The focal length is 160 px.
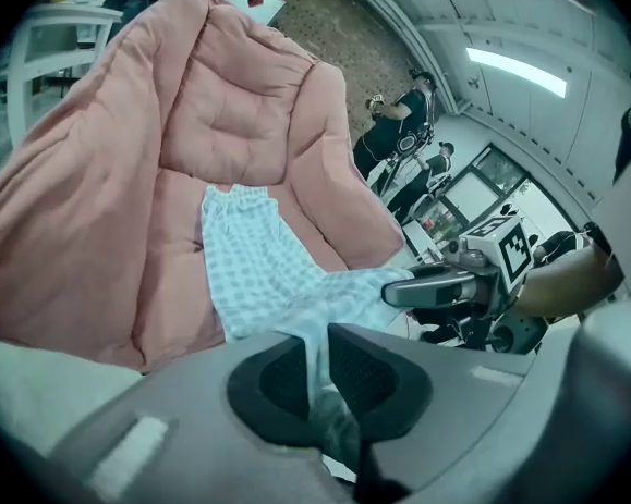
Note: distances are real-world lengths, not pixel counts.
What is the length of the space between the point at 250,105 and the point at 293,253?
1.544ft

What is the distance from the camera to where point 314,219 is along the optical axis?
17.20 inches

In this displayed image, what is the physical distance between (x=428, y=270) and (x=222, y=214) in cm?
39.5

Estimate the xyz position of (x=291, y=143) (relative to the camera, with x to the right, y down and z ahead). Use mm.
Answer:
(-81, -356, 477)

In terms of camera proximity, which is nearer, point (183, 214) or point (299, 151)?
point (183, 214)

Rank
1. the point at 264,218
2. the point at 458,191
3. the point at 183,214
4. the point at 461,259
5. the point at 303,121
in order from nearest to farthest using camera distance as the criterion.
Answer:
the point at 461,259 → the point at 183,214 → the point at 264,218 → the point at 303,121 → the point at 458,191

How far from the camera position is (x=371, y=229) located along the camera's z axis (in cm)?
38.3

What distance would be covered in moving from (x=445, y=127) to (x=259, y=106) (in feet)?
13.789

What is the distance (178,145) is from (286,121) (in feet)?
1.122

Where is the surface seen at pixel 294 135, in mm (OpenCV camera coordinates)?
(-70, -379, 466)

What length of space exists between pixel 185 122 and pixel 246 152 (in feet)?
0.628

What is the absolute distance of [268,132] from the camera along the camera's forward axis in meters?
0.440

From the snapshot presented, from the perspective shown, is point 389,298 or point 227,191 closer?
point 389,298

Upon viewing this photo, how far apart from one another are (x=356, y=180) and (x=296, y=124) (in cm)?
28.1

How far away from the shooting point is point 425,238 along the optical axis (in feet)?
8.483

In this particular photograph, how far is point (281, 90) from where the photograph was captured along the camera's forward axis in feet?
1.315

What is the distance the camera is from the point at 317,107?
0.429 metres

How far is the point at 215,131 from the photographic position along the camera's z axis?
352 mm

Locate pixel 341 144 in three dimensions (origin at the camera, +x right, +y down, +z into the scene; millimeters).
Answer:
(80, -334, 450)

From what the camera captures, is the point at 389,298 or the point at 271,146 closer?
the point at 389,298

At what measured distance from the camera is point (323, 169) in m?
0.421

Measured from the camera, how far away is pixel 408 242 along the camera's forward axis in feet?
9.233

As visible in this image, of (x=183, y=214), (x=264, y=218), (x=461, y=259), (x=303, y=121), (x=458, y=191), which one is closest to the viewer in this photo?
(x=461, y=259)
